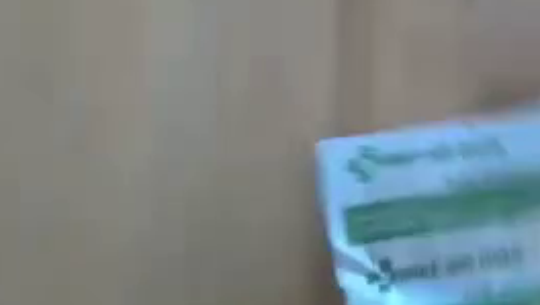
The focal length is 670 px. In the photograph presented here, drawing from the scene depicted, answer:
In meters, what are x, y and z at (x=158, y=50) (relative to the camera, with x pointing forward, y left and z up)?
(0.130, 0.019, 0.018)

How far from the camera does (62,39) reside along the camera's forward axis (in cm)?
13.4

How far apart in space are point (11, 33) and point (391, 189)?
0.074 meters

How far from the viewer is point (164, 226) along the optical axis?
0.123 metres

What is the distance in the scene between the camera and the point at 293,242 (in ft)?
0.388

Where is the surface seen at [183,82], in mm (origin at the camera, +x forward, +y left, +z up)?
(128, 15, 12)

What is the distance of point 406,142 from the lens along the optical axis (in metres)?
0.117

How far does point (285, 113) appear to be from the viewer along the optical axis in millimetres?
123

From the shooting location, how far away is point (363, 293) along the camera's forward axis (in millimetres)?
113

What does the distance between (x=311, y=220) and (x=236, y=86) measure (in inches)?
1.09

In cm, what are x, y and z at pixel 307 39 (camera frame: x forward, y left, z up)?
(12.5, -0.7, 2.0)

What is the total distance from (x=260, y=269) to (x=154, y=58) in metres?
0.043

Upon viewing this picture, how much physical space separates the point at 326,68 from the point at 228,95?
0.060 feet

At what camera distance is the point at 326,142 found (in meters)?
0.121

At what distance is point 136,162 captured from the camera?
0.416 ft

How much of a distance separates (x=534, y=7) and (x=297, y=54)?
4.4 cm

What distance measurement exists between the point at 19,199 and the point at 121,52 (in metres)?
0.032

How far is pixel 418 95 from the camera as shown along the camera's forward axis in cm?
11.9
